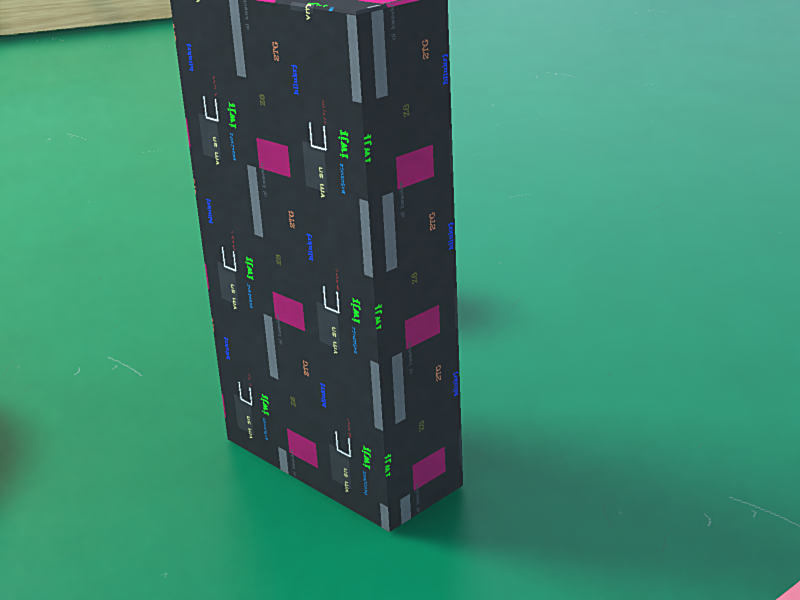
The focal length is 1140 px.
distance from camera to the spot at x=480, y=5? approximately 120.7cm
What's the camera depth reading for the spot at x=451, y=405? approximately 37.8cm
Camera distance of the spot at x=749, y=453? approximately 40.6cm
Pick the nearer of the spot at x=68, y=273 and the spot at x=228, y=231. the spot at x=228, y=231
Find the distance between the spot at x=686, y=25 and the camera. approximately 106.5cm
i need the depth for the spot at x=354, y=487 approximately 37.9cm
